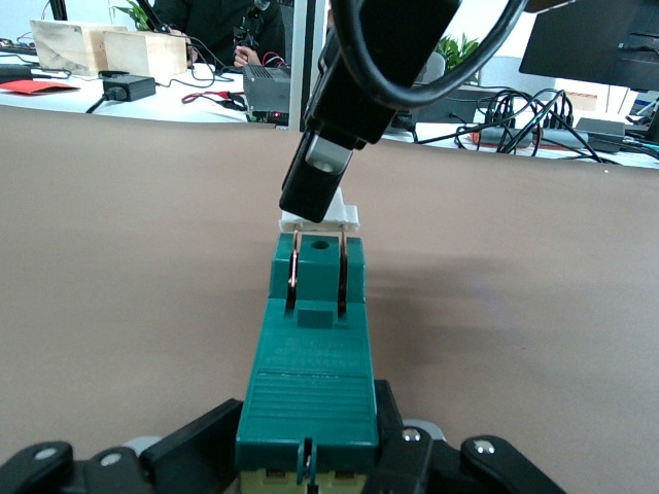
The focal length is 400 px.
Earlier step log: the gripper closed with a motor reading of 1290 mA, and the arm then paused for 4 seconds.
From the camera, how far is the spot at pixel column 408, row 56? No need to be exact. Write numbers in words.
One hundred thirty millimetres.
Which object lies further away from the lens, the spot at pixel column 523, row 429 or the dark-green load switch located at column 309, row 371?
The spot at pixel column 523, row 429.
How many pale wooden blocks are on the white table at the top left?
There are two pale wooden blocks.
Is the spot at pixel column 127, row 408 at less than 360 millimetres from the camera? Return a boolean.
True
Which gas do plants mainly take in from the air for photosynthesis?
Carbon dioxide
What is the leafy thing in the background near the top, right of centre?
It is a green plant.
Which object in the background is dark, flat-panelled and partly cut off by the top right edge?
A monitor
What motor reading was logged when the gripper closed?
The motor reading was 1290 mA.
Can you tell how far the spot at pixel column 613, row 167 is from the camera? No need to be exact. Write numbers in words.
Five hundred eighty-seven millimetres.
